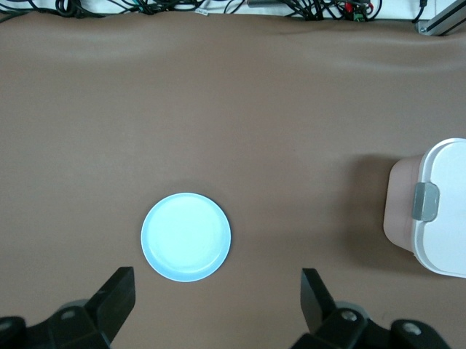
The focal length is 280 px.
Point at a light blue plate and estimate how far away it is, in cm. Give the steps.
Pixel: (186, 233)
Edge pixels: (141, 237), (230, 237)
Size in pixels = 230 - 141 = 89 px
Real size ≈ 18.5 cm
Depth = focal length * real size / size in pixels = 280 * 18.5 / 89 = 58.2 cm
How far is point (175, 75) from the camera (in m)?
0.612
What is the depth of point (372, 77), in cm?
63.4
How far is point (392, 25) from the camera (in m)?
0.647
